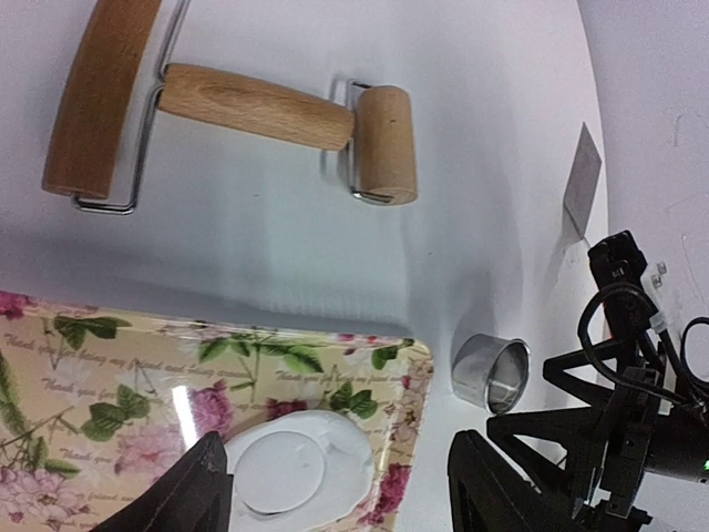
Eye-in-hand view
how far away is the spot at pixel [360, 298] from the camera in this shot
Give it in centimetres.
Somewhere near 21.5 centimetres.
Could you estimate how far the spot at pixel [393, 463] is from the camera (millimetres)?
That's 229 millimetres.
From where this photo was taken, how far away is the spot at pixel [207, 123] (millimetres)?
It's roughly 163 millimetres from the lens.
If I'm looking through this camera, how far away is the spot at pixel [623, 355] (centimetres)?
About 19.1 centimetres from the camera.
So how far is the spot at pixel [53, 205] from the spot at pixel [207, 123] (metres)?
I'd say 0.081 metres.
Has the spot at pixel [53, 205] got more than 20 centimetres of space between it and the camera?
no
